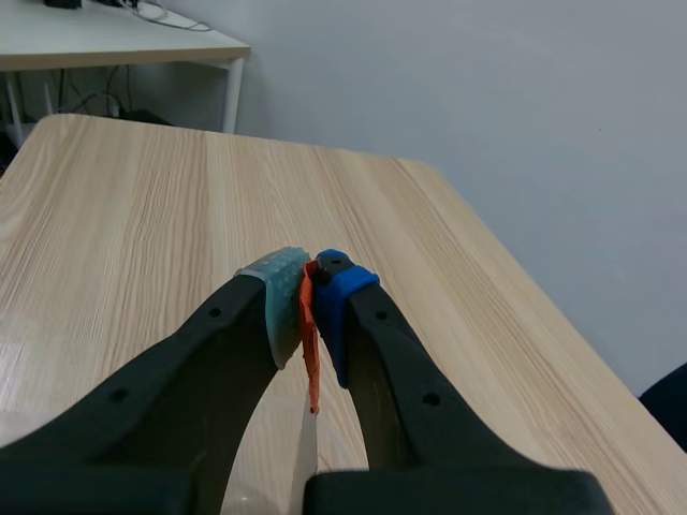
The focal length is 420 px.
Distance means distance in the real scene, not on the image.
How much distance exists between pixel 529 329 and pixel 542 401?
97 mm

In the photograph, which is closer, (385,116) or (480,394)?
(480,394)

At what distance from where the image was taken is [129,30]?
0.895m

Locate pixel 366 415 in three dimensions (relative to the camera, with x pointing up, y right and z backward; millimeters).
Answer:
(-33, 3, -87)

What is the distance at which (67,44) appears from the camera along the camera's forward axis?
0.737 metres

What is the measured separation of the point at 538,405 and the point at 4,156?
105.7 centimetres

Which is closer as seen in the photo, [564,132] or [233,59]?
[564,132]

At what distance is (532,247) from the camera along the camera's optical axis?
93.8 cm

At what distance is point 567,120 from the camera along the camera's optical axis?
2.646 feet

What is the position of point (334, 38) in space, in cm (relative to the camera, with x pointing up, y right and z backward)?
(49.8, -3.6, -95.7)

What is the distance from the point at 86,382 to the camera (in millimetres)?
283

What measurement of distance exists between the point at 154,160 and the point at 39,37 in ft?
1.481

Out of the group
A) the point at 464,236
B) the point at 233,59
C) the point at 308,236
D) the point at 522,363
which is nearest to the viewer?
the point at 522,363

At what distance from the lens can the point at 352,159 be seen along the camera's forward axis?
684mm

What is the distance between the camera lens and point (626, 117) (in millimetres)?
757

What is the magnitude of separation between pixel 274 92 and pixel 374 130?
0.980 feet

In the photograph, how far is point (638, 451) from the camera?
366mm

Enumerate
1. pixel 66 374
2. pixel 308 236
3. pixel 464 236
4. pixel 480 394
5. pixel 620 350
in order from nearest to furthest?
pixel 66 374, pixel 480 394, pixel 308 236, pixel 464 236, pixel 620 350

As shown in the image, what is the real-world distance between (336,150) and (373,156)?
0.066 metres

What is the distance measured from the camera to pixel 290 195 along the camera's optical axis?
0.544m

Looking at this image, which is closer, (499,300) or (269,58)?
(499,300)

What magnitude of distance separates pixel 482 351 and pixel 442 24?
0.708 metres

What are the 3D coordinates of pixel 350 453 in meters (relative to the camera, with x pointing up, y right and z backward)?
(-0.140, 0.000, -0.295)
